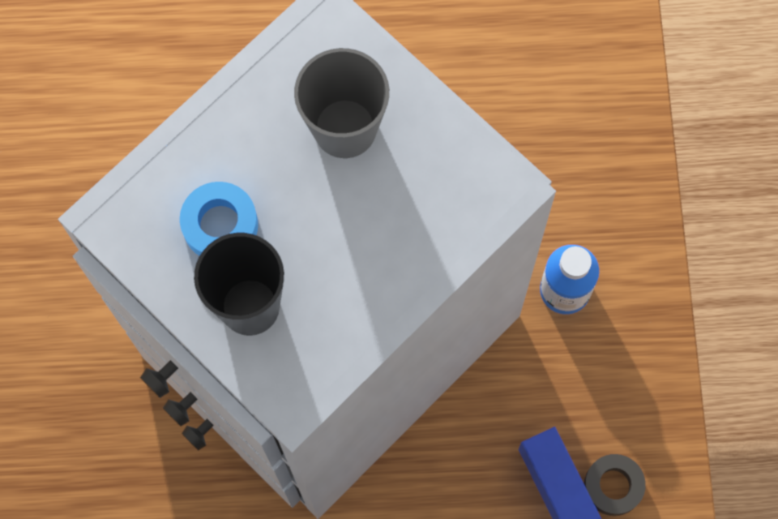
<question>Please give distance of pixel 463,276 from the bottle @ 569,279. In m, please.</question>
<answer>The estimated distance from the bottle @ 569,279 to pixel 463,276 is 0.35 m.</answer>
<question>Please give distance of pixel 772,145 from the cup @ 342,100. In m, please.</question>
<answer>The estimated distance from the cup @ 342,100 to pixel 772,145 is 1.27 m.</answer>
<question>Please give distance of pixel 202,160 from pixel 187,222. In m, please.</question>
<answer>The estimated distance from pixel 187,222 to pixel 202,160 is 0.06 m.</answer>
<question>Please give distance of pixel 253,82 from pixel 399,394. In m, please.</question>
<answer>The estimated distance from pixel 399,394 to pixel 253,82 is 0.32 m.</answer>
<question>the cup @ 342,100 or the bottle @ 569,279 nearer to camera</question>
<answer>Comparing the cup @ 342,100 with the bottle @ 569,279, the nearer to the camera is the cup.</answer>
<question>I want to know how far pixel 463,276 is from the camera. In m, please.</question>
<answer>Pixel 463,276 has a depth from the camera of 1.30 m.</answer>
